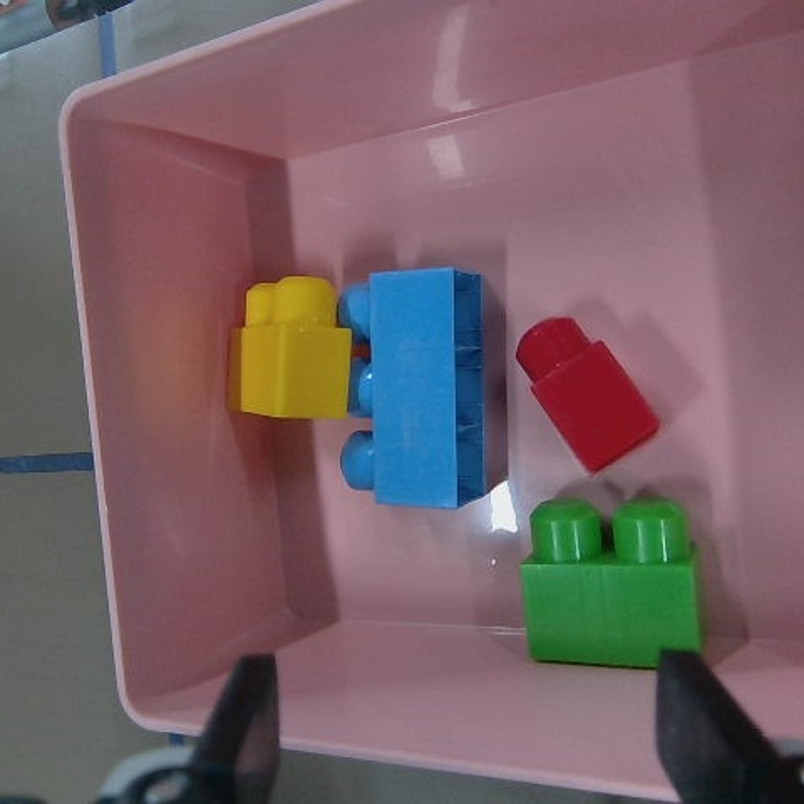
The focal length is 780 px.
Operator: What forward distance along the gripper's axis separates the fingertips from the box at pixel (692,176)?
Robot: around 14.8 cm
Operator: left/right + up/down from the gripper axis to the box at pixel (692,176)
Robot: 9.5 cm to the right / 12.7 cm up
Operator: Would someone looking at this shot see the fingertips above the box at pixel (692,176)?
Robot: no
